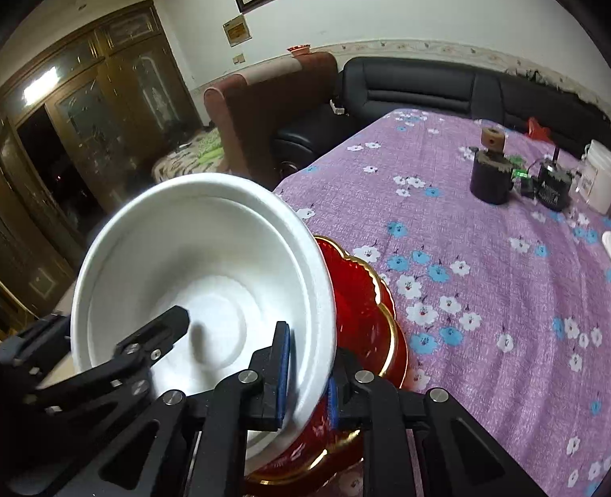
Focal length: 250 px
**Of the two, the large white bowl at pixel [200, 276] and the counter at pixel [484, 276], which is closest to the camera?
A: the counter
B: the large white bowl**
B

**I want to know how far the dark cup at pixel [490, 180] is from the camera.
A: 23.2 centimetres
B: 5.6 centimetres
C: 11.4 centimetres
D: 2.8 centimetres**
A

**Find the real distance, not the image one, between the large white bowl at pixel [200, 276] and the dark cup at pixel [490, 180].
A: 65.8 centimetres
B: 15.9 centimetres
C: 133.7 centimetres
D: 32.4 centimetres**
D

